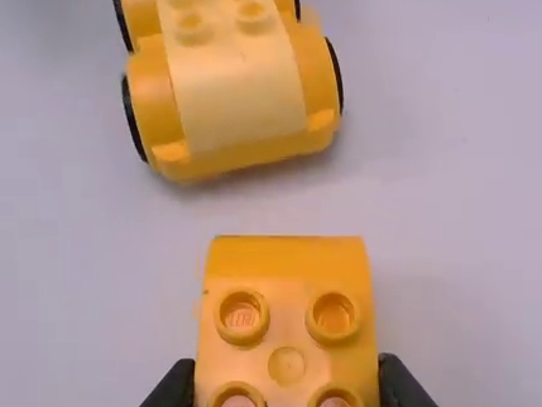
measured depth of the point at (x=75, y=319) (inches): 5
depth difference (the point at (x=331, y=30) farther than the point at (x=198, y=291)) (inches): 2
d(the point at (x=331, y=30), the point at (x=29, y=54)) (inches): 5
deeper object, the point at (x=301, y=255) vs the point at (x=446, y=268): point at (x=446, y=268)
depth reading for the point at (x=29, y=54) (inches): 8
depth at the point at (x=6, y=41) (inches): 8
